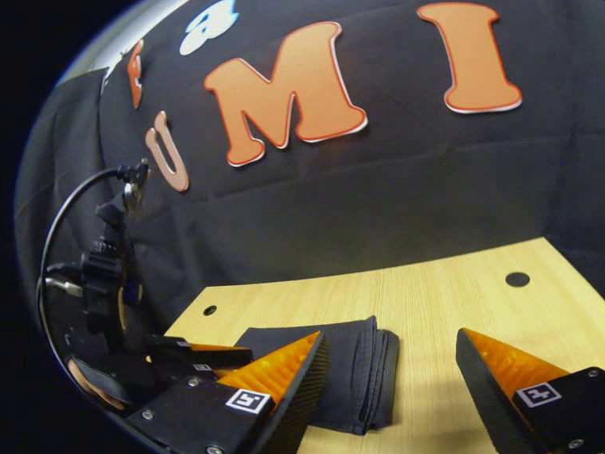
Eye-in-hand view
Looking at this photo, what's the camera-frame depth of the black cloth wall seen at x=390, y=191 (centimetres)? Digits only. 52.2
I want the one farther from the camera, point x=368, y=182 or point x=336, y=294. point x=336, y=294
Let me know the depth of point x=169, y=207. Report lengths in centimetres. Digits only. 84.8
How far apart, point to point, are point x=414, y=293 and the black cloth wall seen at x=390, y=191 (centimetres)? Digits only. 27.0
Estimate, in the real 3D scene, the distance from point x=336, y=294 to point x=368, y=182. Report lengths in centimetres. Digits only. 33.3
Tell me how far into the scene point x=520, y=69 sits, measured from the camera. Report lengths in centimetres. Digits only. 25.9
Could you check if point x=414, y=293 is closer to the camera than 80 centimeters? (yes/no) Yes
